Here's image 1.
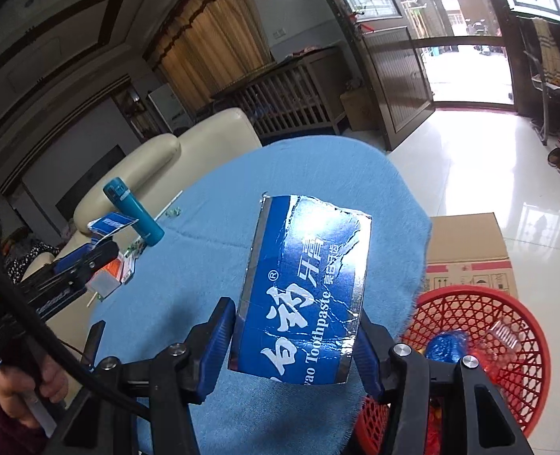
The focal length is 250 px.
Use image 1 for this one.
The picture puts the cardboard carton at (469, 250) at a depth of 38.4 centimetres.
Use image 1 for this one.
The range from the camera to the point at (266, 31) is 219.3 centimetres.
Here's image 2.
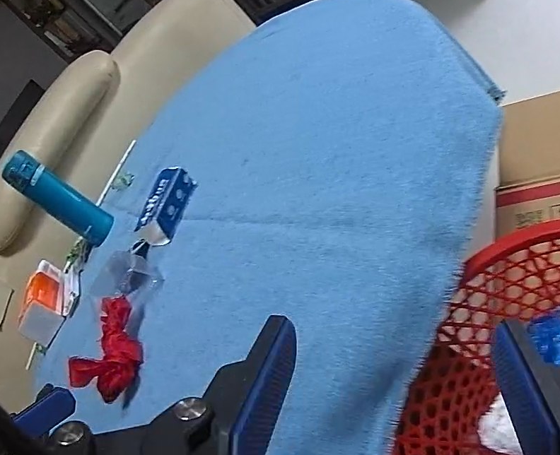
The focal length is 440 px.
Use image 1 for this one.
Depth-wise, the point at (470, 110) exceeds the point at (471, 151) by 36.4 centimetres.
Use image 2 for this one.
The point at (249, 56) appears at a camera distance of 72.4 centimetres.
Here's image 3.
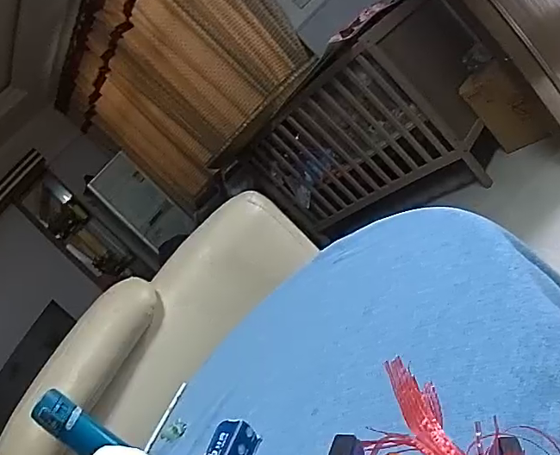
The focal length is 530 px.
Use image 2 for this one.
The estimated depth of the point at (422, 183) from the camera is 28.4 centimetres.
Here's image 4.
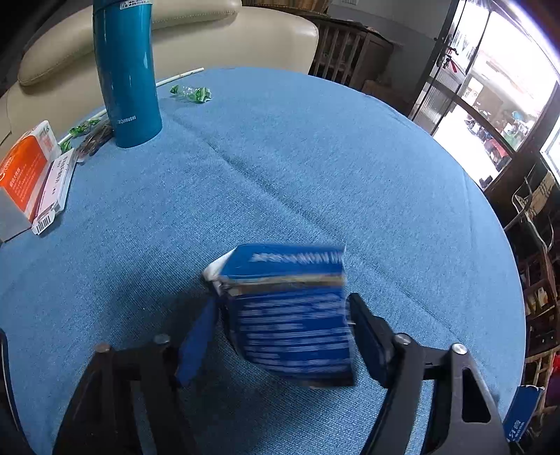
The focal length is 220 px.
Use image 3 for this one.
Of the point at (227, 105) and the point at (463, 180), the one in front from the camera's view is the point at (463, 180).
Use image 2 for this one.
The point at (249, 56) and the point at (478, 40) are 98.4 centimetres apart.
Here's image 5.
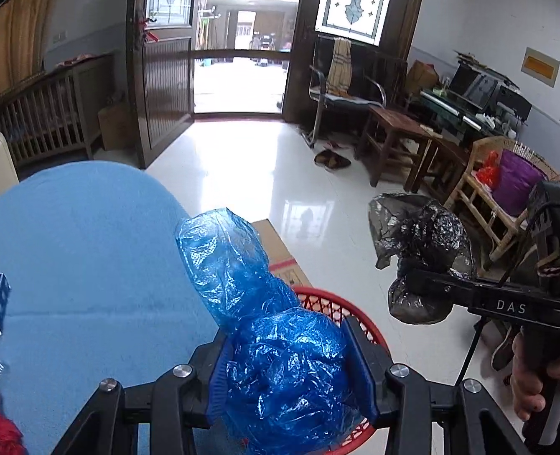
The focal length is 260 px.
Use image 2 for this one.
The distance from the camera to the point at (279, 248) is 35.9 centimetres.
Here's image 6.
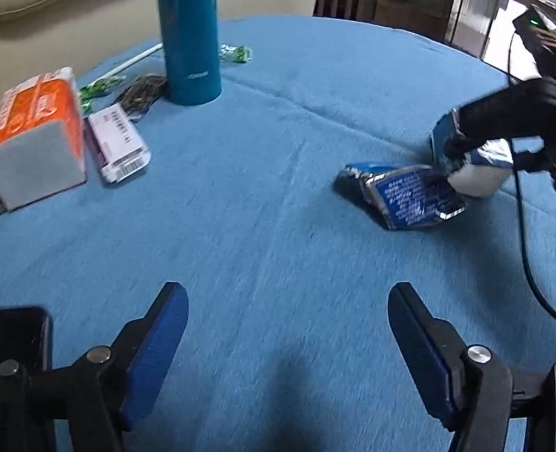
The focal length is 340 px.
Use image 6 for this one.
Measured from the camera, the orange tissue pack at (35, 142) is 21.6 centimetres away.
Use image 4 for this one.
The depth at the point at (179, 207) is 15.7 centimetres.
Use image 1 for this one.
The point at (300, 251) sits 9.8 centimetres from the camera.
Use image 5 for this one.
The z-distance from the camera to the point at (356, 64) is 195.2 centimetres.
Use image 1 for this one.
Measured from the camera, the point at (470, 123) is 142.6 centimetres away.
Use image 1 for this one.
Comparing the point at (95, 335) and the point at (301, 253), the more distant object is the point at (95, 335).
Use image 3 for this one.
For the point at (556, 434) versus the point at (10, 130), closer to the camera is the point at (556, 434).
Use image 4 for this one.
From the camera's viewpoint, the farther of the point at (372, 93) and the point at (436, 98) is the point at (372, 93).
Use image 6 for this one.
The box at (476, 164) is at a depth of 24.1 centimetres.
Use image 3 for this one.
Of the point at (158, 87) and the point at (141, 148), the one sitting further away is the point at (141, 148).
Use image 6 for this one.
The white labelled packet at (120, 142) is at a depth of 28.4 centimetres.
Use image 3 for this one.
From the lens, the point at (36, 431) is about 90.8 centimetres away.
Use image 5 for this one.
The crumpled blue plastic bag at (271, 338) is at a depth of 9.5 centimetres.
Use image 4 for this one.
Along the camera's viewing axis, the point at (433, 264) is 16.9 centimetres out.
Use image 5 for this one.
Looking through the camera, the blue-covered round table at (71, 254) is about 29.2 centimetres away.
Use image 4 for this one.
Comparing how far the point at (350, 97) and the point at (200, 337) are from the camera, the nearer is the point at (200, 337).
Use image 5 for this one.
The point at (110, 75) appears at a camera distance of 161.4 centimetres.
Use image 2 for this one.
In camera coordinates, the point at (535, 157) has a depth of 42.4 centimetres.
